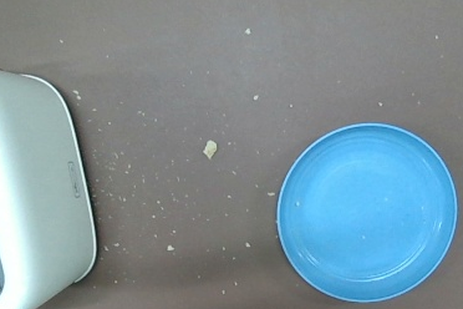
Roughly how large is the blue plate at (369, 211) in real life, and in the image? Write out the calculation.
Actual size ≈ 20.0 cm
Edges: (276, 213), (457, 213)
Size in the image = 457 − 276 = 181 px
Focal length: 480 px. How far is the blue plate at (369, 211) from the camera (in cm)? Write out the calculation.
Depth = focal length × actual size / size in the image = 480 × 20.0 / 181 = 53.0 cm
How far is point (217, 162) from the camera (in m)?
0.541
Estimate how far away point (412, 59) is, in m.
0.525
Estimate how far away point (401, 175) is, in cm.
53.9
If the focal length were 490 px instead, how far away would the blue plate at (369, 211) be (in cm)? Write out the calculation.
Depth = focal length × actual size / size in the image = 490 × 20.0 / 181 = 54.1 cm
